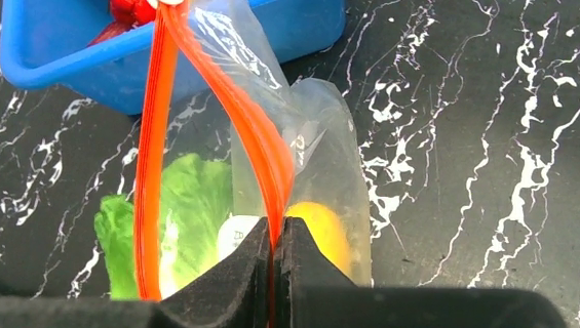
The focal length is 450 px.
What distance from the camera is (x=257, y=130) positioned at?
139mm

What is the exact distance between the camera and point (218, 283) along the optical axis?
89 mm

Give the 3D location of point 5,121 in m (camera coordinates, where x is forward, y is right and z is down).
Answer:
(0.525, -0.331, -0.050)

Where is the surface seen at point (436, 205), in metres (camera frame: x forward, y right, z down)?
(0.355, 0.119, 0.034)

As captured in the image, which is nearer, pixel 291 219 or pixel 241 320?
pixel 241 320

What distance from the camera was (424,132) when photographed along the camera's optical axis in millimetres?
380

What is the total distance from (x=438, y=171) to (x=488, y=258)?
79 millimetres

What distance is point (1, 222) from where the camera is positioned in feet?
1.55

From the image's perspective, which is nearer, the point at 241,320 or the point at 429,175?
the point at 241,320

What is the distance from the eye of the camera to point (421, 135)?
0.38m

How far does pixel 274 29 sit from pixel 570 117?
25.1cm

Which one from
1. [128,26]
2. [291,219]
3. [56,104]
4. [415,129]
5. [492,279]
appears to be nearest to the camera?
[291,219]

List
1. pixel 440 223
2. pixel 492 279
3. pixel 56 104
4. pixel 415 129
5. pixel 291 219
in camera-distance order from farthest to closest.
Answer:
pixel 56 104
pixel 415 129
pixel 440 223
pixel 492 279
pixel 291 219

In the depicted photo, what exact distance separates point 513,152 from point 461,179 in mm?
47

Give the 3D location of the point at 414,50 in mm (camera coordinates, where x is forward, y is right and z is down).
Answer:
(412, 116, -105)

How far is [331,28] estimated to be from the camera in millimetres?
404

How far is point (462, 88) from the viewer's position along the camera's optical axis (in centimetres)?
38.6

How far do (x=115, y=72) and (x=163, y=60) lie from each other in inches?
8.61

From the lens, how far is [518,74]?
0.38m

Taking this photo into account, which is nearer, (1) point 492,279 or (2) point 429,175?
(1) point 492,279

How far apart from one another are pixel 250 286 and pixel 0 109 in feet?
1.85

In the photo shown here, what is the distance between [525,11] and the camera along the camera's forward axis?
0.40 meters

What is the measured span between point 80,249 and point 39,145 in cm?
14.3
